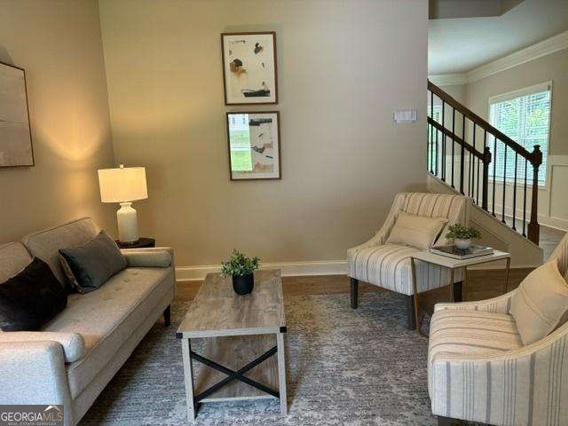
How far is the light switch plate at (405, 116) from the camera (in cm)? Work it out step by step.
Endpoints: (393, 116), (417, 115)
Physical size ≈ 23.3 cm
Apparent size = sqrt((417 - 393)^2 + (116 - 115)^2) = 24 px
Focal length ≈ 390 px
Depth = focal length * physical size / apparent size = 390 * 23.3 / 24 = 378.6 cm
